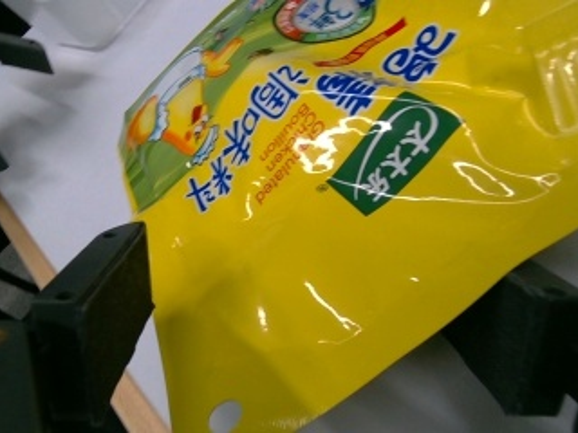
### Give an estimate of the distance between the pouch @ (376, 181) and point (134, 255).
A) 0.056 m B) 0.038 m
A

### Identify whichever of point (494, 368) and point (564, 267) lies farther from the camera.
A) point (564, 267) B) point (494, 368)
A

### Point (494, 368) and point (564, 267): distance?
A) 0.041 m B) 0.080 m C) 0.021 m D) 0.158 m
A

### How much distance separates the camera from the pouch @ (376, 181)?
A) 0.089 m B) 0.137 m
A

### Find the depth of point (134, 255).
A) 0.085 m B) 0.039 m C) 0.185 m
A

